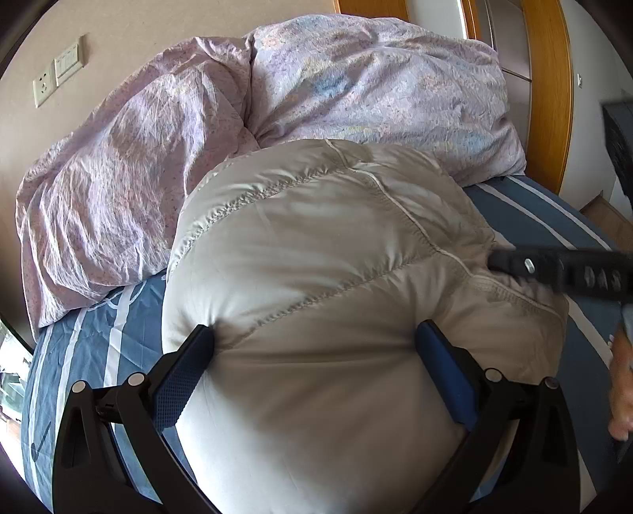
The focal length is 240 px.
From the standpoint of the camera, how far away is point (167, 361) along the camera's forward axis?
74mm

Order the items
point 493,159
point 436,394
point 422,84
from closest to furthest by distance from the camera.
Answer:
1. point 436,394
2. point 422,84
3. point 493,159

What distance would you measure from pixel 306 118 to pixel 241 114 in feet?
0.319

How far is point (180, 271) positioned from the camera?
0.433 ft

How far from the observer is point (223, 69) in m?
0.258

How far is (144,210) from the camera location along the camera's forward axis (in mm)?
251

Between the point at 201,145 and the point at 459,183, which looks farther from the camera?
the point at 459,183

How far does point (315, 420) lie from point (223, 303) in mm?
67

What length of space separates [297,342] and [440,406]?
0.220 feet

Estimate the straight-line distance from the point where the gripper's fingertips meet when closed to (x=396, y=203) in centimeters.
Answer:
8.4

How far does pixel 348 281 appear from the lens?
0.358 ft

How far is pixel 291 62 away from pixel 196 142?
17.1 cm

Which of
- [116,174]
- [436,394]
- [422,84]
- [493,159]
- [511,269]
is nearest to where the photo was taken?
[436,394]

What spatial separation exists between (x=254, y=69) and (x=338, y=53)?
126 mm

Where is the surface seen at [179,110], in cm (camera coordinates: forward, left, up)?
(24.4, 18.1, 19.5)

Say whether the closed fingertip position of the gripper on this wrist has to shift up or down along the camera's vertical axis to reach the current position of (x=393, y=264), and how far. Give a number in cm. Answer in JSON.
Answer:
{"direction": "up", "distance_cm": 3.1}

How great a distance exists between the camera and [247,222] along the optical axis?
13.1cm

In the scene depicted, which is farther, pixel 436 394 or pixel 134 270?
pixel 134 270

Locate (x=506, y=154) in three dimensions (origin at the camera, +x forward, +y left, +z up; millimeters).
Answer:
(360, -399, 215)

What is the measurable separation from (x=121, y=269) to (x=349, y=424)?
1.159 feet

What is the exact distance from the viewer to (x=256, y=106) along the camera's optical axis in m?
0.309

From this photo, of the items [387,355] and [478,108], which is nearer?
[387,355]

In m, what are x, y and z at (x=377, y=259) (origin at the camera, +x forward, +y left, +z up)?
(0.115, -0.030, -0.001)

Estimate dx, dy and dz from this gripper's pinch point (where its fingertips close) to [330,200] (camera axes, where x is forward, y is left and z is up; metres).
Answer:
(0.004, -0.009, 0.067)

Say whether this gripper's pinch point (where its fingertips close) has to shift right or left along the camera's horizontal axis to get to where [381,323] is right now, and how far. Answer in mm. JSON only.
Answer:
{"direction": "right", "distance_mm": 29}

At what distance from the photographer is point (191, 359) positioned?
84 millimetres

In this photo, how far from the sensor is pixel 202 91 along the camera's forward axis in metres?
0.238
